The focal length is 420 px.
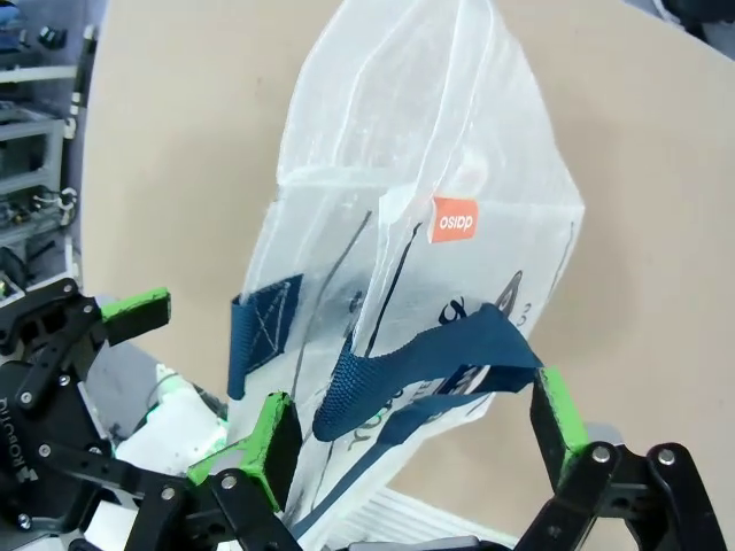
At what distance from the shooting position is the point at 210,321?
1.679 feet

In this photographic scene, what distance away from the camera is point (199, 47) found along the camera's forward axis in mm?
392

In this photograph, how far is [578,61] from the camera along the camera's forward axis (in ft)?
0.921

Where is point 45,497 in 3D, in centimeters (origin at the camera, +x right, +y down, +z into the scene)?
(-11.4, 7.5, 10.0)

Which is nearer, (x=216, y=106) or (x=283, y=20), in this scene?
(x=283, y=20)

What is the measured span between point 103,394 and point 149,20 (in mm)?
2500

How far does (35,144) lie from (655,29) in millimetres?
2472

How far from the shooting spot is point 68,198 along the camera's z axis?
1.810m

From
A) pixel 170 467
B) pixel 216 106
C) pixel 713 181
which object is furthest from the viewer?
pixel 170 467

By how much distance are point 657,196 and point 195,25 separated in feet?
1.660

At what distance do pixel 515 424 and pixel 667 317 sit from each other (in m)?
0.194

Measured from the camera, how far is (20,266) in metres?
1.885

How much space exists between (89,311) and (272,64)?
31.3cm

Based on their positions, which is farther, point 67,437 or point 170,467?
point 170,467

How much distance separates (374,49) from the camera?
0.106 metres

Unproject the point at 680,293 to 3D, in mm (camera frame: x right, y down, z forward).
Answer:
(286, 9, 307)

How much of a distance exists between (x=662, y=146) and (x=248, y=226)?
419 millimetres

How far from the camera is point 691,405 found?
0.330m

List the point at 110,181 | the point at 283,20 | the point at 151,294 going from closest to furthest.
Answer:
the point at 151,294 → the point at 283,20 → the point at 110,181

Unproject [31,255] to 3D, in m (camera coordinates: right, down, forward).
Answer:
(-2.101, -0.177, 1.984)

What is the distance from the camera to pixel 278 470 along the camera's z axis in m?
0.104

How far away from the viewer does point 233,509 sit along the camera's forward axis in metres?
0.078

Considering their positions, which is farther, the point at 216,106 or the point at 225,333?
the point at 225,333
